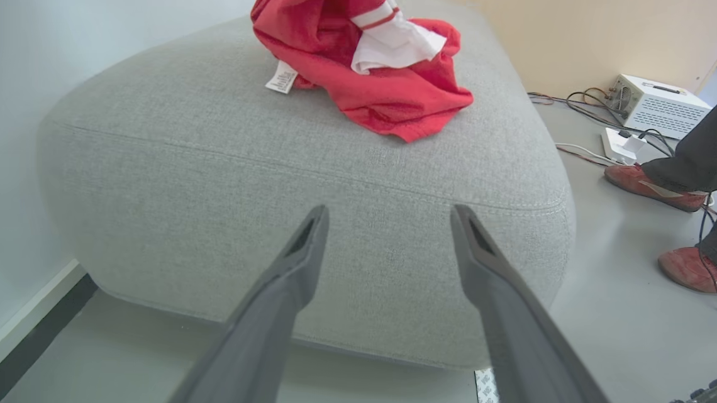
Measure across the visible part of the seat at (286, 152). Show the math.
Actual size ≈ 49.1 cm
Endpoints: (54, 106), (574, 210)
Apparent size = √((574 - 54)² + (210 - 106)²) = 530 px
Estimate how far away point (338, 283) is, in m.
0.27
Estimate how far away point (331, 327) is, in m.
0.31
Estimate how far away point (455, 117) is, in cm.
30.2
